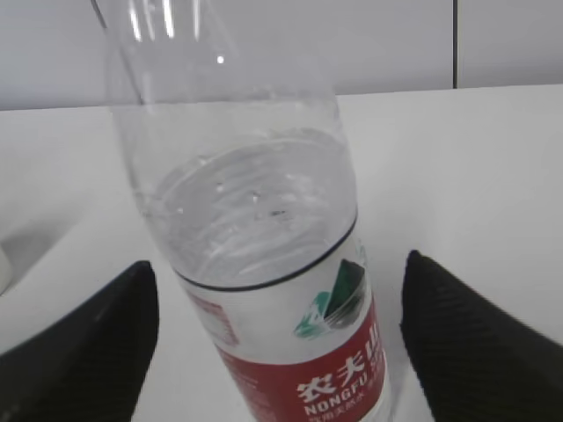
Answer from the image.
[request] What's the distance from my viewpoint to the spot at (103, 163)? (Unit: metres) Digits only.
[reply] 0.485
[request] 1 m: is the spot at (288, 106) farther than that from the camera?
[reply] No.
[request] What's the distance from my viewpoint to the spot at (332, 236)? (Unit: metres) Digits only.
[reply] 0.119
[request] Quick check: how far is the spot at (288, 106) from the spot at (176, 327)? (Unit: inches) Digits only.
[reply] 11.3
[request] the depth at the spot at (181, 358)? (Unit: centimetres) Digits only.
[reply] 25.4
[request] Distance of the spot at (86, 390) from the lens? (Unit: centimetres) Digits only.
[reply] 7.5
